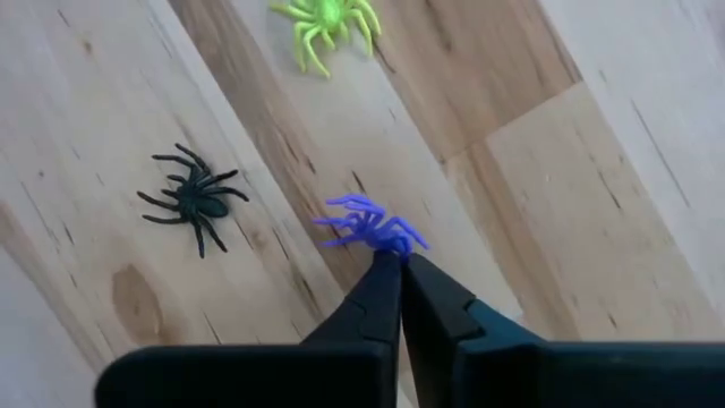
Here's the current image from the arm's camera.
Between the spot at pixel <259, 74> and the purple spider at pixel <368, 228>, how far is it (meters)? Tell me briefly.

Around 0.044 meters, point to point.

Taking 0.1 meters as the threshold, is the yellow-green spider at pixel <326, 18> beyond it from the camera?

No

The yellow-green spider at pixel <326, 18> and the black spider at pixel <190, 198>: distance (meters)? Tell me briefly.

0.054 meters

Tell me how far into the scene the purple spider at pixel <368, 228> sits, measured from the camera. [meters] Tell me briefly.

Looks like 0.089 meters.

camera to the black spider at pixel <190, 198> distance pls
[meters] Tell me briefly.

Depth: 0.091 meters.

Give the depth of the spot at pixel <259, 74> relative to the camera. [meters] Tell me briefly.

0.085 meters.

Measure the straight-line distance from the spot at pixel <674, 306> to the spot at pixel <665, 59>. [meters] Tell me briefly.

They're about 0.056 meters apart.

